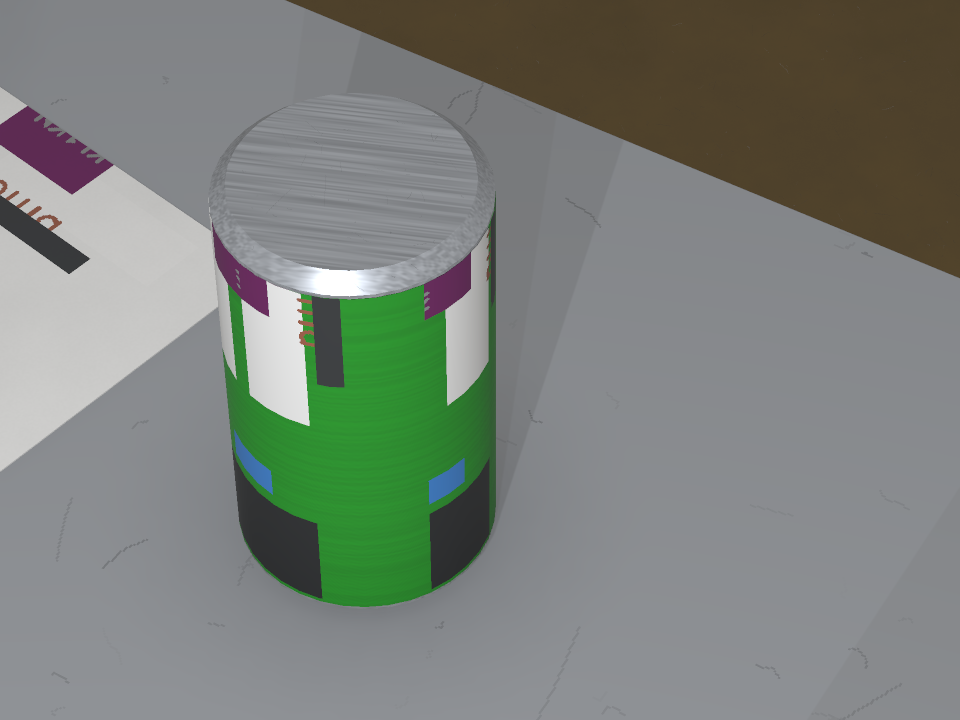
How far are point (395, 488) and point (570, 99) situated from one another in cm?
123.1

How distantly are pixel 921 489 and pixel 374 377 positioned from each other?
0.560ft

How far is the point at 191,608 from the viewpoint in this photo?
0.78m

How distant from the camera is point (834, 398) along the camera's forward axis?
32.60 inches

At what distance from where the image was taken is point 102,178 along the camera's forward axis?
0.89m

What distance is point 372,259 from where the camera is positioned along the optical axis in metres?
0.69

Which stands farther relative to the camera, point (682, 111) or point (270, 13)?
point (682, 111)

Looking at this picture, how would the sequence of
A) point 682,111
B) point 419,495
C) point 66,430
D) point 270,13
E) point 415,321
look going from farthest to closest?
point 682,111 → point 270,13 → point 66,430 → point 419,495 → point 415,321

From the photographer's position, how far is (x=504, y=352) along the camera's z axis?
0.84m

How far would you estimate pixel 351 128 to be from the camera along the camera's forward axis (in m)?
0.72

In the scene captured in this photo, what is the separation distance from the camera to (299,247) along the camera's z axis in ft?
2.28

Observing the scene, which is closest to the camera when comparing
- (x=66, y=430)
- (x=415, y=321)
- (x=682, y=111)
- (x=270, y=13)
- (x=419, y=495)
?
(x=415, y=321)

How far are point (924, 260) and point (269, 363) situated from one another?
1.19 m

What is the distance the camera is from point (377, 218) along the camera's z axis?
702 mm

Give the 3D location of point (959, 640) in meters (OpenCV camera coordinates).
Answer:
(0.120, 0.070, 0.774)

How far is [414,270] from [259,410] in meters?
0.06

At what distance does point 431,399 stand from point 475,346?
0.02m

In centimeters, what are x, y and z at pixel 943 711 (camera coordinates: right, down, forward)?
(11.3, 8.6, 75.9)

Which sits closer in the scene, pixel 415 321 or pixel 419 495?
pixel 415 321

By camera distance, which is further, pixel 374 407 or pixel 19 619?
pixel 19 619

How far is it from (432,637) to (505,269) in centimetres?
12.9

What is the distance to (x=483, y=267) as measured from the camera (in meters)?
0.71

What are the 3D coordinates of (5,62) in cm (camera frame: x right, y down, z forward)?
(-14.0, -8.8, 91.8)
